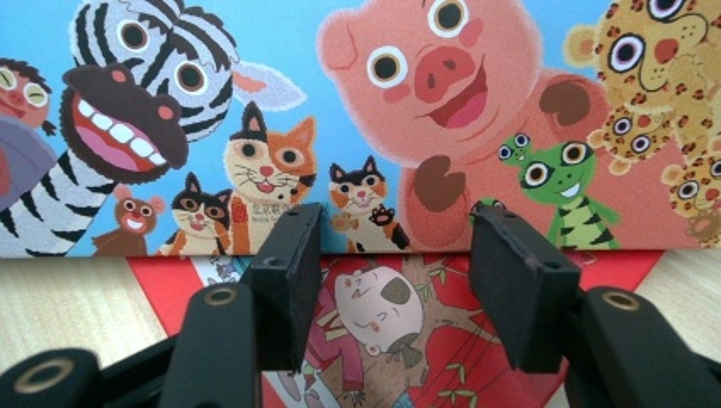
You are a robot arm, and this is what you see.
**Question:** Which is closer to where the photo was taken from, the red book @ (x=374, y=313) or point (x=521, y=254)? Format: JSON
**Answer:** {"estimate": "point (x=521, y=254)"}

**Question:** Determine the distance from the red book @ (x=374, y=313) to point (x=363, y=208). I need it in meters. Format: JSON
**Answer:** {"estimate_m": 0.036}

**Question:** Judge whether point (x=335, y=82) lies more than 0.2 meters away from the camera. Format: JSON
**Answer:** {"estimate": false}

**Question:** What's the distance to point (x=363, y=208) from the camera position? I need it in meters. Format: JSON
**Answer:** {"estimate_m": 0.092}

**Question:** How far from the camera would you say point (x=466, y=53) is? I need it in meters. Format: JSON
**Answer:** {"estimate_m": 0.086}

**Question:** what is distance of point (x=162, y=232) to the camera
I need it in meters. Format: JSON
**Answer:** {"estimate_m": 0.095}

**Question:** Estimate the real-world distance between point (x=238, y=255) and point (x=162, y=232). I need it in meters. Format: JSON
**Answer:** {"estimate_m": 0.020}

